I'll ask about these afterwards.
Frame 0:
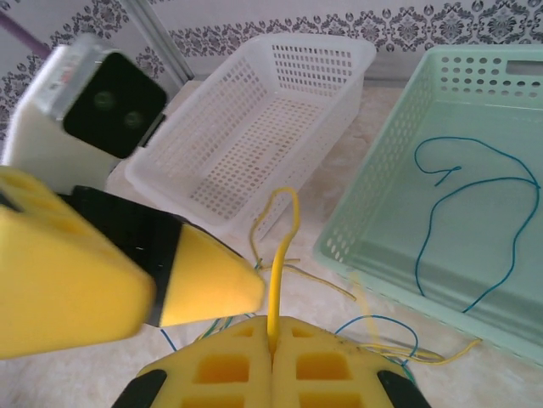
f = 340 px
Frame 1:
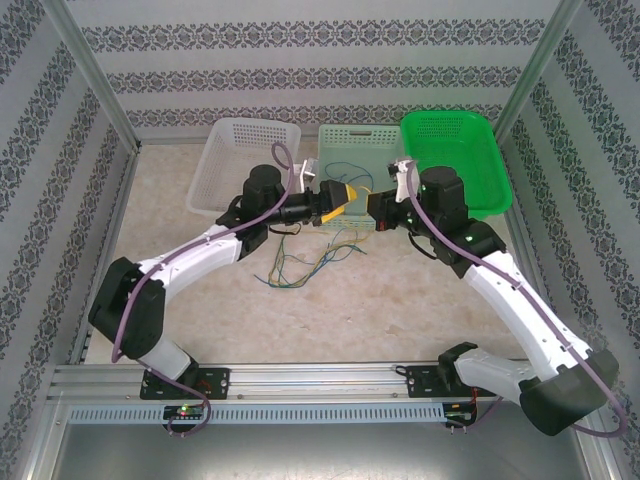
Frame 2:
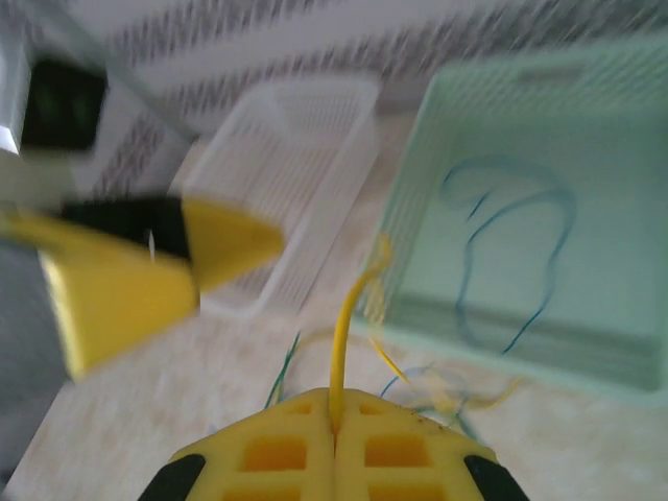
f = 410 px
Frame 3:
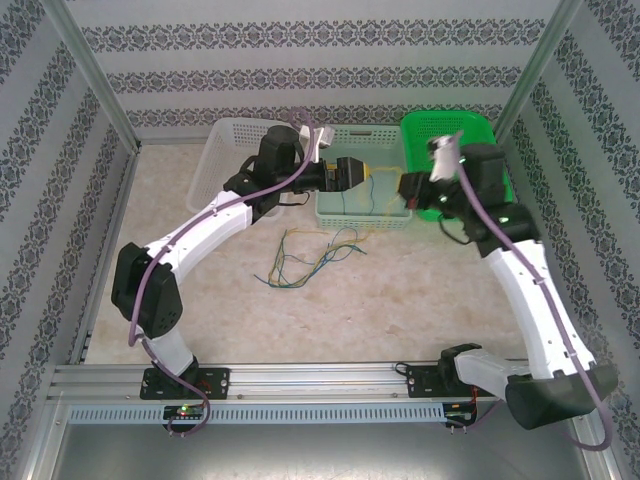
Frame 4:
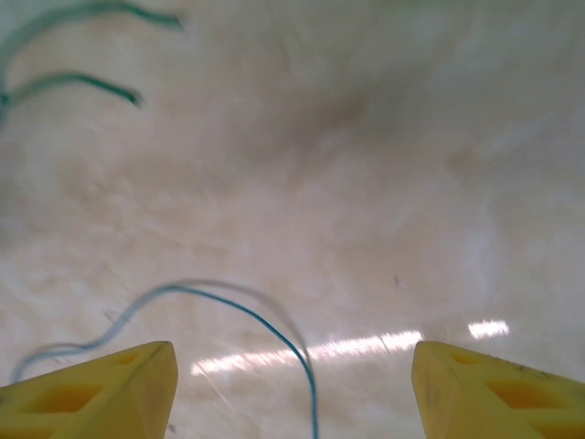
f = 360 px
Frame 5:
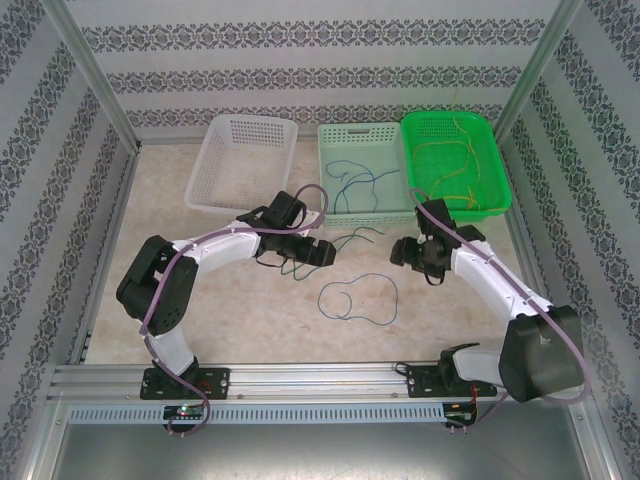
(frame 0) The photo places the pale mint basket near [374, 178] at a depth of 39.7 centimetres.
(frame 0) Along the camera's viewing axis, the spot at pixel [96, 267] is 7.7 centimetres out.
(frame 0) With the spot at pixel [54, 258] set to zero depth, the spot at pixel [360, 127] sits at 44.9 centimetres.
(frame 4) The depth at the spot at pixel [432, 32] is 14.1 centimetres.
